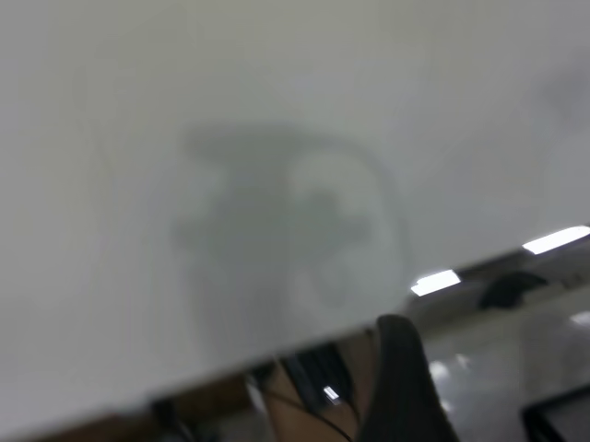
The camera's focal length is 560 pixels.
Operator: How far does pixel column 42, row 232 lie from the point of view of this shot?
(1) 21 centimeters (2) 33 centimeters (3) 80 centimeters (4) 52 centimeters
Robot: 4
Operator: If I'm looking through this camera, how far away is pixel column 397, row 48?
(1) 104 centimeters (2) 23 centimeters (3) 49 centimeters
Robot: 3
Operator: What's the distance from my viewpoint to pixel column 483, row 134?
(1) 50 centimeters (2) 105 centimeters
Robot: 1
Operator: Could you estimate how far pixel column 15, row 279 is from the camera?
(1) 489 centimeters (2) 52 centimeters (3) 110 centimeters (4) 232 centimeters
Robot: 2
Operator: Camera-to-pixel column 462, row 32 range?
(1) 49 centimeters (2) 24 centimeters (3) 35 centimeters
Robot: 1
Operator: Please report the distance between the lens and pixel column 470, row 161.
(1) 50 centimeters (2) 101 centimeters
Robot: 1
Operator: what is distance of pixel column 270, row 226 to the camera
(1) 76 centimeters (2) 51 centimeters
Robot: 2
